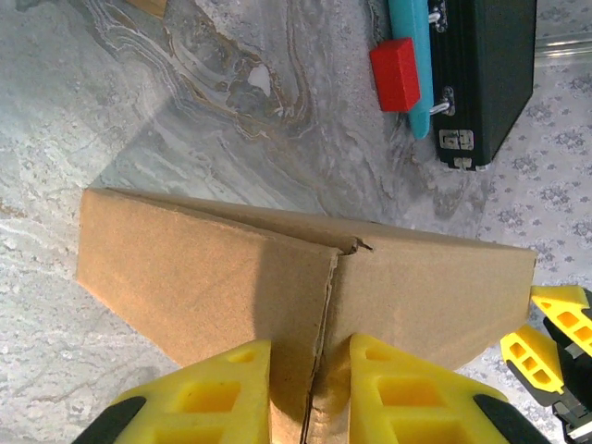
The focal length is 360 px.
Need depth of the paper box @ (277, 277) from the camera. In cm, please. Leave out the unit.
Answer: 9.4
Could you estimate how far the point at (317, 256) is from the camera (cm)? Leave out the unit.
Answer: 8.6
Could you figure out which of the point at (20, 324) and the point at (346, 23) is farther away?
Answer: point at (346, 23)
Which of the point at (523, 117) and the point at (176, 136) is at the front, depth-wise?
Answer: point at (176, 136)
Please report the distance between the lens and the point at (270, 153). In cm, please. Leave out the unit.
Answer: 27.1
